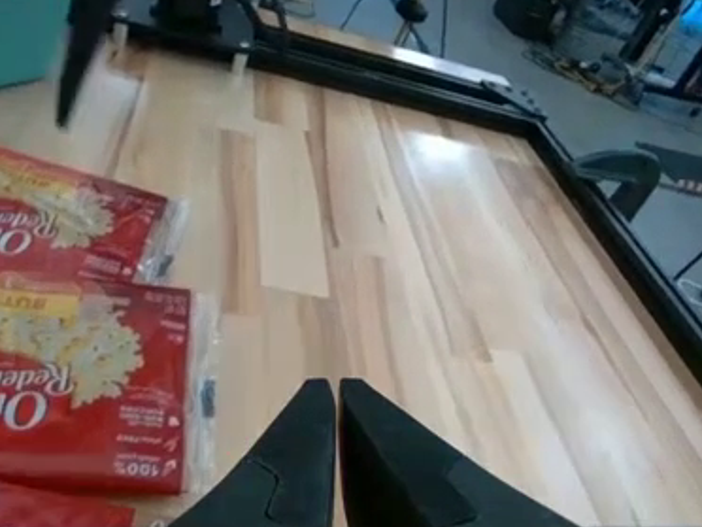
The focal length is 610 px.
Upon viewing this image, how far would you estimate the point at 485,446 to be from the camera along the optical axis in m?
0.306

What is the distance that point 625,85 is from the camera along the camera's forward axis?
393.7 cm

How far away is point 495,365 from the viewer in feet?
1.169

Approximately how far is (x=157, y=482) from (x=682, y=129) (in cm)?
436.1

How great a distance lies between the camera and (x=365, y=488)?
0.267ft

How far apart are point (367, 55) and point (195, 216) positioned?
0.346 m

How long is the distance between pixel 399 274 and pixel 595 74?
4.012 m

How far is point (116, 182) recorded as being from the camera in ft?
1.130

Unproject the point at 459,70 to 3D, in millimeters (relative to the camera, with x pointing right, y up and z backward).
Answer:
(120, 217, -719)

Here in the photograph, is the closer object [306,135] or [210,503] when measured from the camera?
[210,503]

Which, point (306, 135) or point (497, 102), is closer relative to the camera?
point (306, 135)

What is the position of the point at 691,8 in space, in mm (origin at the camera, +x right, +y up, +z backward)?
(2057, 1546, -4024)

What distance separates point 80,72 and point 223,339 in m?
0.146

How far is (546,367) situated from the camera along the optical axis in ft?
1.219

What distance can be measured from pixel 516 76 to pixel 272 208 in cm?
359.4

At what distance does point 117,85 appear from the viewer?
18.14 inches

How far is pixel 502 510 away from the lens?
0.062 metres

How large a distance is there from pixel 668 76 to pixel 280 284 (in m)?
4.488

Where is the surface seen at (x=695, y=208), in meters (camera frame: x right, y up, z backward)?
(1.574, 0.247, -2.999)

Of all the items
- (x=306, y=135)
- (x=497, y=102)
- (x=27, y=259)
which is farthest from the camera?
(x=497, y=102)

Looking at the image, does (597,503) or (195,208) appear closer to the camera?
(597,503)

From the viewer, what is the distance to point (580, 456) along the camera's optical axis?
0.324 metres

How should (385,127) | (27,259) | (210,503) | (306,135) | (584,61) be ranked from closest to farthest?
(210,503)
(27,259)
(306,135)
(385,127)
(584,61)
